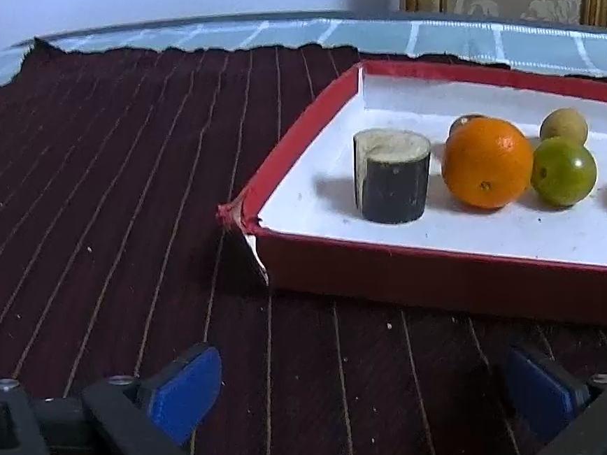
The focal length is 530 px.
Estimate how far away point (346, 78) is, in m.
0.310
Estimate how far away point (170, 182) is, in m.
0.279
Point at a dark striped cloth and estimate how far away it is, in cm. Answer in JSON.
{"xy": [52, 247], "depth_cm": 22.9}
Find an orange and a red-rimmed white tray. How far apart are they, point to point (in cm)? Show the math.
Orange: pixel (487, 155), depth ≈ 22.6 cm
Red-rimmed white tray: pixel (297, 209), depth ≈ 23.6 cm
Offset across the image ≈ 8.8 cm
Depth offset = 23.6 - 22.6 = 1.0 cm
Distance = √(offset across the image² + depth offset²) = √(8.8² + 1.0²) = 8.9 cm
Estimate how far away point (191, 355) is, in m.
0.126
